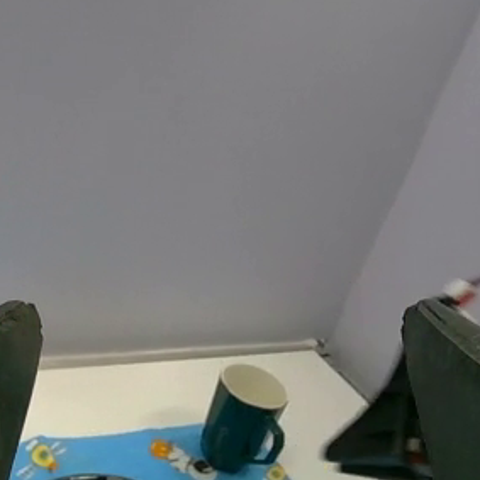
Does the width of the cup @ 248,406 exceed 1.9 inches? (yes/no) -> Yes.
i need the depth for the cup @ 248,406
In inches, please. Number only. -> 28.8
